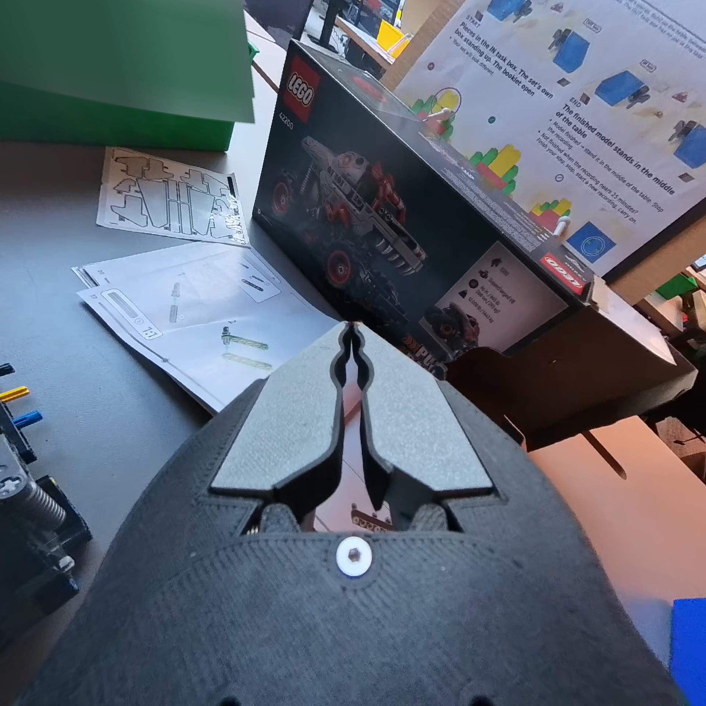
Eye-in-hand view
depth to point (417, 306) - 22.3 cm
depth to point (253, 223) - 30.1 cm
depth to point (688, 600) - 25.2 cm
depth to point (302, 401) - 8.7 cm
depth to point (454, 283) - 19.9 cm
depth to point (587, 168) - 26.4 cm
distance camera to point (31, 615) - 9.3 cm
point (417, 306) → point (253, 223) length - 19.4 cm
